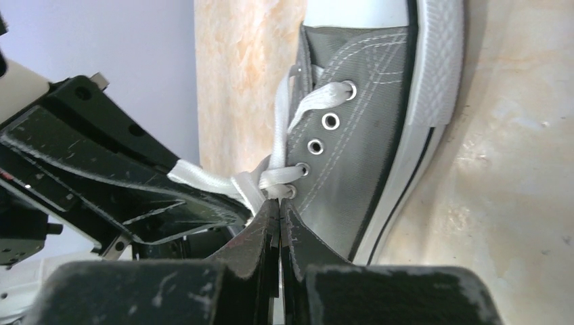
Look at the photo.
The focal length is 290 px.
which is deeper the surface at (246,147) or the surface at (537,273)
the surface at (246,147)
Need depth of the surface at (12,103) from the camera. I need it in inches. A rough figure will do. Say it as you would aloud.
six inches
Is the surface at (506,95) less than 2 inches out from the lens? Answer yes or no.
no
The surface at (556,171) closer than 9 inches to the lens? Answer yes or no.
yes
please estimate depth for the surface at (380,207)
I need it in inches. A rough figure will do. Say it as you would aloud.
six inches
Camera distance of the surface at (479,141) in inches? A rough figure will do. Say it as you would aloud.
five inches
